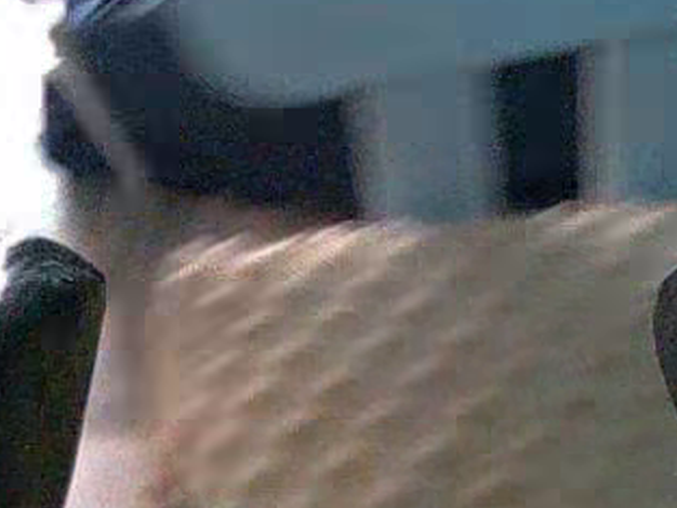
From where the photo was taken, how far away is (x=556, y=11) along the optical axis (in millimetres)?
273

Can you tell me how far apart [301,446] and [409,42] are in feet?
0.414

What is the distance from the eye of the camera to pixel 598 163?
307 mm

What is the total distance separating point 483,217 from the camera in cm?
31.2

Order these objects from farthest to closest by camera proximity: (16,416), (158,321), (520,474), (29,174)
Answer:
(29,174), (158,321), (520,474), (16,416)

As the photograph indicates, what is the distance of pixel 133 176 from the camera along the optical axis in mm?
872

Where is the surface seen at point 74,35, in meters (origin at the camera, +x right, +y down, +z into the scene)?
(-0.234, -0.194, 0.774)

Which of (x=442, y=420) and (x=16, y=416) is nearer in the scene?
(x=16, y=416)

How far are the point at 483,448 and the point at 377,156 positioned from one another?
0.346 ft

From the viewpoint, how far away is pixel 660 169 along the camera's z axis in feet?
1.018

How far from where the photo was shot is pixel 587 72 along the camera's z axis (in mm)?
290

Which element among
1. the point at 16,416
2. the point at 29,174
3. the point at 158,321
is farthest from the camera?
the point at 29,174

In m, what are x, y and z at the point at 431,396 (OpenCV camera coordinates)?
(0.027, 0.041, 0.253)

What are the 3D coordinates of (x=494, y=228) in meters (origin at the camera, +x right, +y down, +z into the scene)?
(0.054, -0.009, 0.307)

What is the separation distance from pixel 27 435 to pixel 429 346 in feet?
0.649

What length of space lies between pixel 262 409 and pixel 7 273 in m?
0.180

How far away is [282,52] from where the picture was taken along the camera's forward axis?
268 mm

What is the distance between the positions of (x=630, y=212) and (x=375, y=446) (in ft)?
0.426

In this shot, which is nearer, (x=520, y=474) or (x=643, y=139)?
(x=520, y=474)

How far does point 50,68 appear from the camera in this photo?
0.781m

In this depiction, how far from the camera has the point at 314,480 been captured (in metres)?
0.241

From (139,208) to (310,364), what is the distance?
672 mm

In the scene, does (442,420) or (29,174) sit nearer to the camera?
(442,420)
